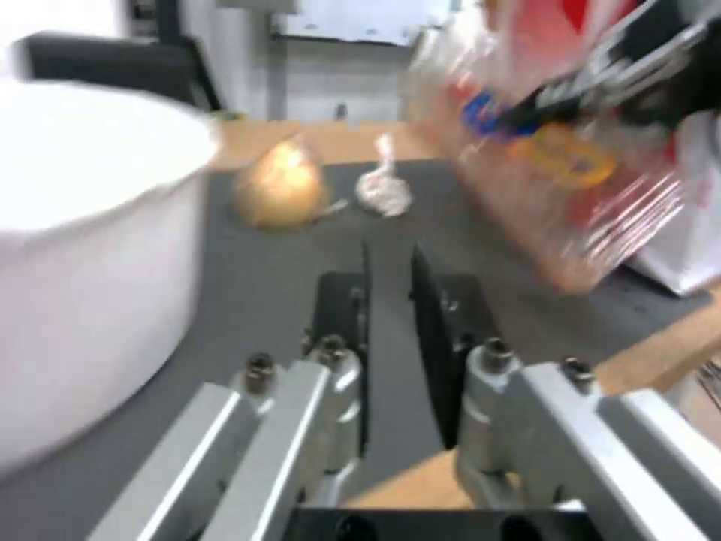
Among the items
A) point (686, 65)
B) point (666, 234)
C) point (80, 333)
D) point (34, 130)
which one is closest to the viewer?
point (80, 333)

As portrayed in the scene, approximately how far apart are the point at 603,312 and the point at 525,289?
65 millimetres

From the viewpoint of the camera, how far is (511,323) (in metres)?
0.288

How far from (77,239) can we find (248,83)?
295.6 centimetres

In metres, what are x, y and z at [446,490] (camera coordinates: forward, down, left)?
(0.178, 0.080, -0.042)

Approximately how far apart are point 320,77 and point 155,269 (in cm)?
314.1

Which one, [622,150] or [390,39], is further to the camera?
[390,39]

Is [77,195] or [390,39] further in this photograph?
[390,39]

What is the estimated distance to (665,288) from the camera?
13.99 inches

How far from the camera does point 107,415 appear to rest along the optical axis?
18.4 cm

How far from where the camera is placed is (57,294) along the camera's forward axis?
0.139 meters

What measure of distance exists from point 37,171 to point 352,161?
387 mm

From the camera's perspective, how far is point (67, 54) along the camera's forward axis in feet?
1.534

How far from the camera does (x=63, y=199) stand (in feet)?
0.881

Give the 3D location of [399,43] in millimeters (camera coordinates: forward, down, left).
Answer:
(3152, -1482, -347)

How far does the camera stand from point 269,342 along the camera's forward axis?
0.241m

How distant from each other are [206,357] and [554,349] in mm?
241

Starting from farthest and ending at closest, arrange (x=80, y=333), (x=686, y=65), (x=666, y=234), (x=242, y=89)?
(x=242, y=89)
(x=666, y=234)
(x=686, y=65)
(x=80, y=333)

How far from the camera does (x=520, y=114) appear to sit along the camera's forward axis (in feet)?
0.858

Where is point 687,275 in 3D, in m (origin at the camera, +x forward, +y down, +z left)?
(0.340, 0.003, -0.309)

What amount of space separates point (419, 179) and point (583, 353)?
0.310m

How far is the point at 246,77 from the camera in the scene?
2.769 metres

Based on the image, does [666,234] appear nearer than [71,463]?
No
